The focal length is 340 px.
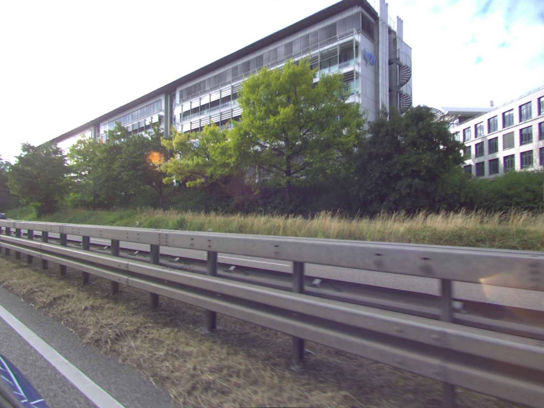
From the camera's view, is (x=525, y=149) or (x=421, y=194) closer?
(x=421, y=194)

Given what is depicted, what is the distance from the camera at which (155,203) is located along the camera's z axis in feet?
143

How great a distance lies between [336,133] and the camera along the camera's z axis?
2560 cm

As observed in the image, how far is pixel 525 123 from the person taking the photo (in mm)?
48214

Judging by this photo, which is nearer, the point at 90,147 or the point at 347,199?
the point at 347,199

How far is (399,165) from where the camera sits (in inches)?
863

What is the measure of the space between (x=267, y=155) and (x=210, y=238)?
33.6 ft

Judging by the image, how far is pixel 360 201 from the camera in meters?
25.7

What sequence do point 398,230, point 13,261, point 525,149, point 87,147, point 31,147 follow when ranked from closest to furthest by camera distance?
point 13,261 < point 398,230 < point 525,149 < point 31,147 < point 87,147

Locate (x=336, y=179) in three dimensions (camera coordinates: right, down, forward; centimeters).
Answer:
(605, -228, 3189)

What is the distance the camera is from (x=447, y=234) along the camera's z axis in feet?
46.5

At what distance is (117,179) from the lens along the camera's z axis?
154 ft

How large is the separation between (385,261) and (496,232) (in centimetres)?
538

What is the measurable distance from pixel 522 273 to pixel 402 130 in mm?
15022

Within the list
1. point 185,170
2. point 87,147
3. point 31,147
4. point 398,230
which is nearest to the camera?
point 398,230

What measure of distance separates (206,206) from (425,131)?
22024mm

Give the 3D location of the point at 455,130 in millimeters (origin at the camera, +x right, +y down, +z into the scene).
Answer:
(11828, -4588, 21556)

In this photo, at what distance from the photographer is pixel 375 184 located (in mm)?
22608

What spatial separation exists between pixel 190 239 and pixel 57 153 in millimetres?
44118

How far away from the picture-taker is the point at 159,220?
3027 cm

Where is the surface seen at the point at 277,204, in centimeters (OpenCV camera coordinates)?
(46, 8, 2823)

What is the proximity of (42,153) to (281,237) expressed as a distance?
50114 mm
